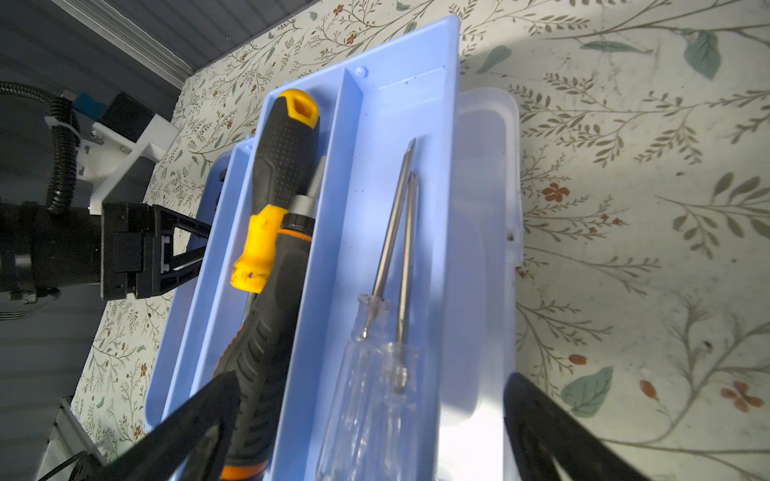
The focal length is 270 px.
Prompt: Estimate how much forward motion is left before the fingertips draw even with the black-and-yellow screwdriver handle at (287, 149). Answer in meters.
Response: Something like 0.111 meters.

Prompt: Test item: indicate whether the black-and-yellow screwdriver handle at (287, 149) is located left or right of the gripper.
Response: My answer: left.

